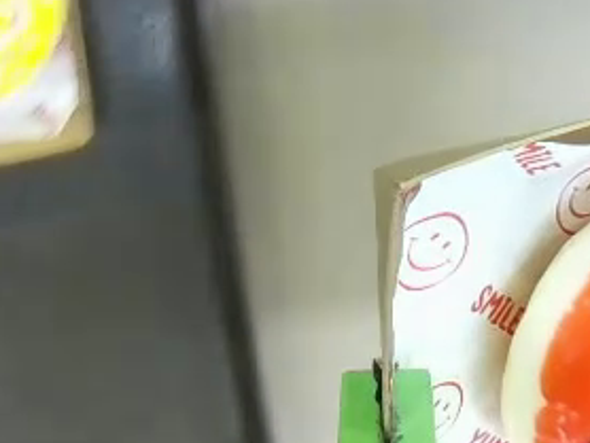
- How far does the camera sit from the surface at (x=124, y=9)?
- 336 mm.
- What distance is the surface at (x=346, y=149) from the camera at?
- 362 mm.
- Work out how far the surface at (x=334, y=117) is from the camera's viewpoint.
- 357 mm.
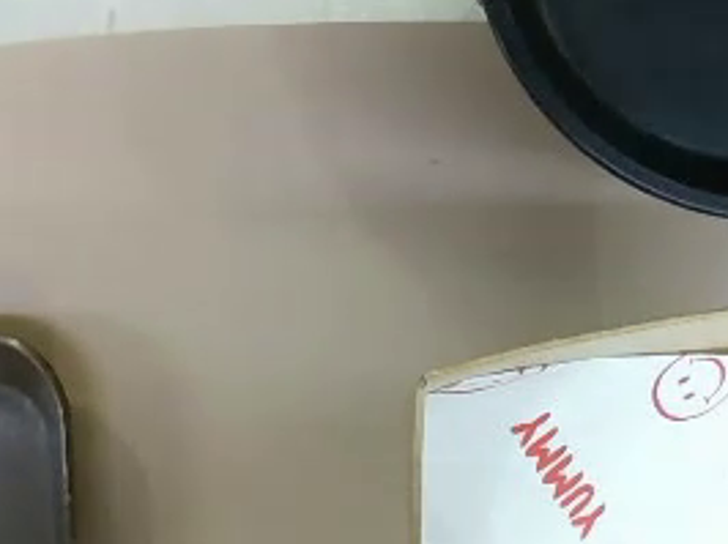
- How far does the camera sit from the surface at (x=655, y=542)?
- 153 mm.
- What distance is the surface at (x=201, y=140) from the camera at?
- 338 mm.
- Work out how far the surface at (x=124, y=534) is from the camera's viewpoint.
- 339 mm.
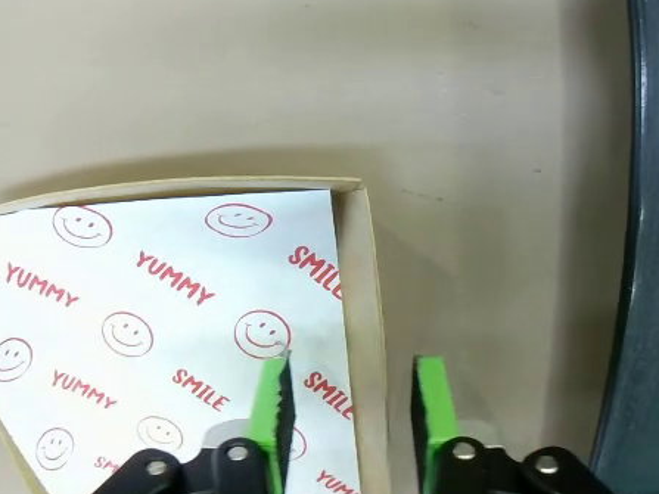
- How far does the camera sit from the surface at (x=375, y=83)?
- 141 mm.
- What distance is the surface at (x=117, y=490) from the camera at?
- 85 mm.
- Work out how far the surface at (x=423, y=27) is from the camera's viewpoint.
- 135 mm.
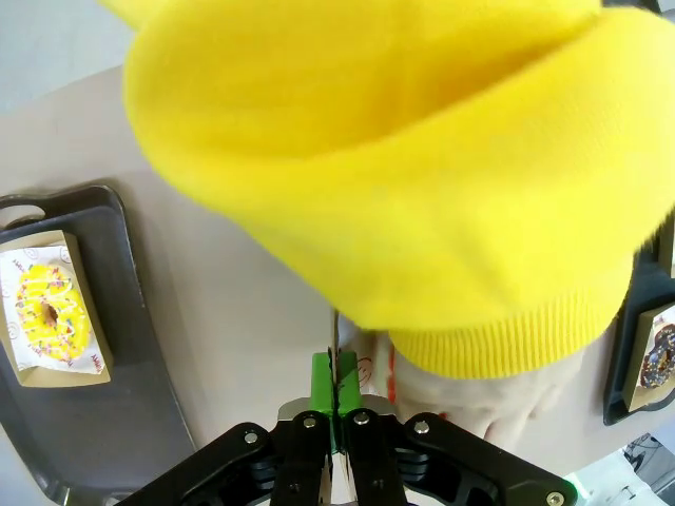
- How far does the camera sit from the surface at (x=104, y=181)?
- 292 mm.
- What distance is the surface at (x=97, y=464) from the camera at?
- 354 mm.
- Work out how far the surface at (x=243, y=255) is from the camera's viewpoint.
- 318 mm.
